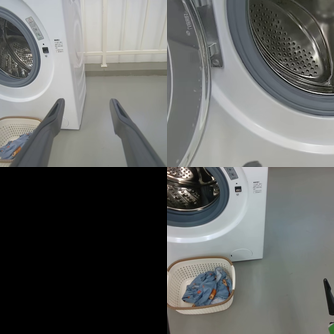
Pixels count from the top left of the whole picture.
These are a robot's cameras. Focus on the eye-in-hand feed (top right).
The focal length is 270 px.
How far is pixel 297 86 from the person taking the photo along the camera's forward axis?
48.9 centimetres

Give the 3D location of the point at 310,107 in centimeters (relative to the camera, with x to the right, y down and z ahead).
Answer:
(10.6, 4.5, 48.1)

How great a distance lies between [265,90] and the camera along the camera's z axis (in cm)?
48.7

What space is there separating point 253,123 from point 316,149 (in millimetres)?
130

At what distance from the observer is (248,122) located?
50.7 centimetres

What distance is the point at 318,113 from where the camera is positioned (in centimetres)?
48.2

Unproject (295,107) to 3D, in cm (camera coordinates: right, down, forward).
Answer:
(8.0, 4.5, 48.7)

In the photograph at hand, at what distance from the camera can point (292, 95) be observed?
0.48 m

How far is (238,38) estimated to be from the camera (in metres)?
0.45

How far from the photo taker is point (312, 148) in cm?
49.9

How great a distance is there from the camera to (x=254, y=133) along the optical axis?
1.648ft

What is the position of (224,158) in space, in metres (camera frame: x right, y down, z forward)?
(-0.050, 0.149, 0.541)

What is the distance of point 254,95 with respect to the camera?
19.33 inches
